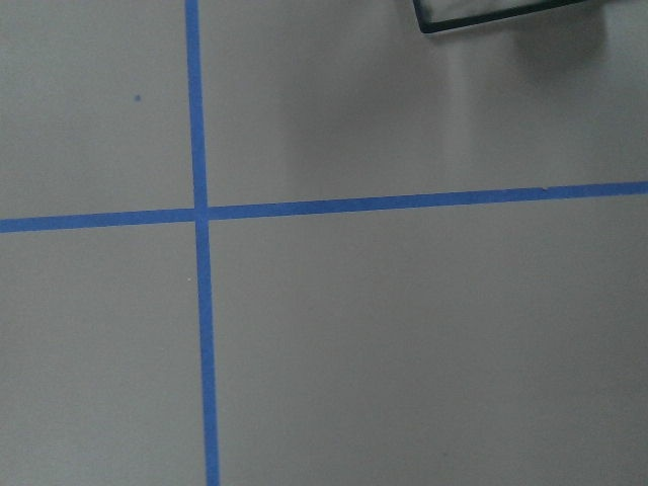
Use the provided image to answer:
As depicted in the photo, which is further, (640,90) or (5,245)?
(640,90)

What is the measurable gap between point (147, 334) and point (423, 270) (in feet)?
0.714

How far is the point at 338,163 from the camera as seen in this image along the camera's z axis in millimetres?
366

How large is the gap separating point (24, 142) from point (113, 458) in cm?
24.9

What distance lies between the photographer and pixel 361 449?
36.2 cm

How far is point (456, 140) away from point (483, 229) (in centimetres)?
7.3

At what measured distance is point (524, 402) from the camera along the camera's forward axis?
0.368 m

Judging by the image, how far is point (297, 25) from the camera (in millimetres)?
367

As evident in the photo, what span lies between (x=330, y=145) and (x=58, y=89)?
213 mm

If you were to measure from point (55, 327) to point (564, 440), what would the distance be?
1.322ft

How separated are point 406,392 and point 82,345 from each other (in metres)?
0.250

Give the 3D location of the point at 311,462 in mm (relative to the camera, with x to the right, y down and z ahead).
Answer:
(-10, 166, 360)

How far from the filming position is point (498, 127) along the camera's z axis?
37.2cm

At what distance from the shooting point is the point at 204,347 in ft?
1.177

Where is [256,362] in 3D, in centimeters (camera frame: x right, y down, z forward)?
(-5.2, 9.0, 36.0)

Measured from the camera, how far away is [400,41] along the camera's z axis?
1.214 ft

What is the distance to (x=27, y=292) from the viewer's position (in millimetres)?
354

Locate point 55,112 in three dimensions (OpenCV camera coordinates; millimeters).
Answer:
(-205, -101, 358)

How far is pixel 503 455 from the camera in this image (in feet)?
1.201
